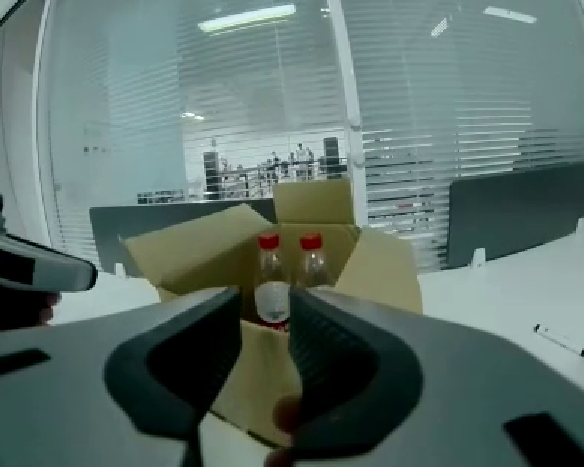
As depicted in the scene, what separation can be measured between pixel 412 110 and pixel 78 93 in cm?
116.3

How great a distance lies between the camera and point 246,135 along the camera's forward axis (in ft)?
1.88

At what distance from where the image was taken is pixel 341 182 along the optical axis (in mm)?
406

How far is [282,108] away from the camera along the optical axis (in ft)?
1.77

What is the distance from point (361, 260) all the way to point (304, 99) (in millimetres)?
452

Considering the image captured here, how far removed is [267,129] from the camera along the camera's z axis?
563 mm

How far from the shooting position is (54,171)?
640mm

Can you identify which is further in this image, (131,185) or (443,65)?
(131,185)

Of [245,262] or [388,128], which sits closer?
[245,262]

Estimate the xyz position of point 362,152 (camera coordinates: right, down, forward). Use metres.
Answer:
(0.180, -0.195, 0.530)

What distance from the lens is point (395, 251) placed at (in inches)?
13.66

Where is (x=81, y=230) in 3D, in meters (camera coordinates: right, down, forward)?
(-0.854, 0.038, 0.717)

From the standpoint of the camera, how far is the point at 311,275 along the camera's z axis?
0.34m

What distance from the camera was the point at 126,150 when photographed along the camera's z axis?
608 mm

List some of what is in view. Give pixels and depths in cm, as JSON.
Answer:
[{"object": "bottle", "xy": [272, 284], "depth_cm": 37.1}]

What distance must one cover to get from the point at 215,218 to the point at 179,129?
14.48 inches

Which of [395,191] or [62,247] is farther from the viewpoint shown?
[62,247]
